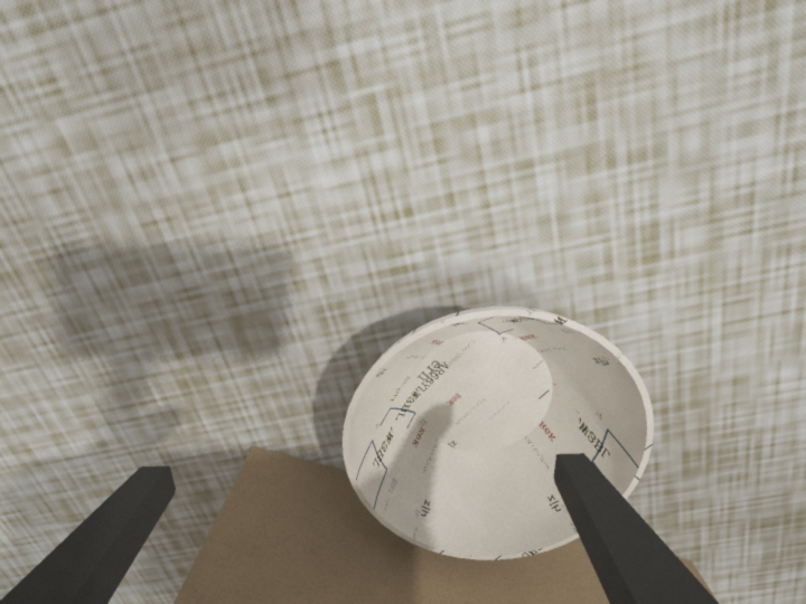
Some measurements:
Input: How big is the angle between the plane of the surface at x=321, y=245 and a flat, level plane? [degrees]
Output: 0 degrees
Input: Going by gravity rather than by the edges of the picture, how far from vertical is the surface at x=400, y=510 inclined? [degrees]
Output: 22 degrees
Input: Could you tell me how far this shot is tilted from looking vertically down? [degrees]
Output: 22 degrees
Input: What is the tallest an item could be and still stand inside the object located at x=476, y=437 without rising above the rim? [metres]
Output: 0.03 m
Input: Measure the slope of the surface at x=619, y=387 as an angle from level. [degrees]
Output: 64 degrees
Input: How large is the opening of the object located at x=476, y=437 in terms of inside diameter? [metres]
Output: 0.09 m
